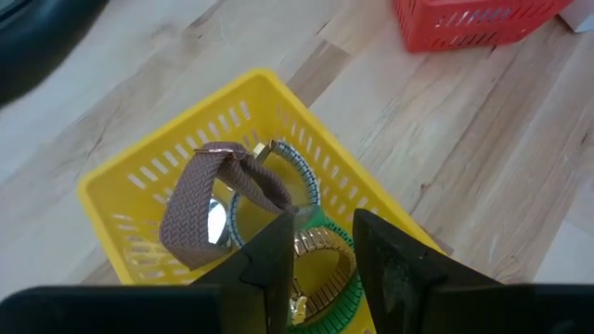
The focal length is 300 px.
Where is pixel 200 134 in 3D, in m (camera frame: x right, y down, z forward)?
(-0.054, -0.019, 0.166)

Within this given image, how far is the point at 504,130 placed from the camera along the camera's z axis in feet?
0.685

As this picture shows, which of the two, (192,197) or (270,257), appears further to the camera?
(192,197)

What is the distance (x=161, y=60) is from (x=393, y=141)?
0.191 meters

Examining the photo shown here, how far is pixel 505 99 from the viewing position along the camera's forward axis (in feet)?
0.715

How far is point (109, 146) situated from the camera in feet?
0.701

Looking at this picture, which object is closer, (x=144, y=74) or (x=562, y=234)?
(x=562, y=234)

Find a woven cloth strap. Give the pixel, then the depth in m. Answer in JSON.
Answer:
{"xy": [200, 199], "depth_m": 0.123}

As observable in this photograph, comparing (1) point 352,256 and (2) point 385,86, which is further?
(2) point 385,86

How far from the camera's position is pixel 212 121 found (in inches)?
6.50

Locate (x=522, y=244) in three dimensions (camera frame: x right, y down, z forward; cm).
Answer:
(13.6, 4.5, 18.0)

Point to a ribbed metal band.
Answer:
[320, 255]

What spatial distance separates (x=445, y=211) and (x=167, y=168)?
17.0cm

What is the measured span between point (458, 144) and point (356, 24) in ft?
0.419

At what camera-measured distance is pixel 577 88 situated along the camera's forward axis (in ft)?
0.721

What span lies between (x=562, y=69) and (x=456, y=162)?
0.122 metres

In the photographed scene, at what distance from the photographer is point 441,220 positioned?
7.38 inches

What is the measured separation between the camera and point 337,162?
0.486 feet

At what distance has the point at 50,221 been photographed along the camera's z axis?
195 millimetres

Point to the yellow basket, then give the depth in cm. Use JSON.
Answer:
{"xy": [140, 189], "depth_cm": 16.5}
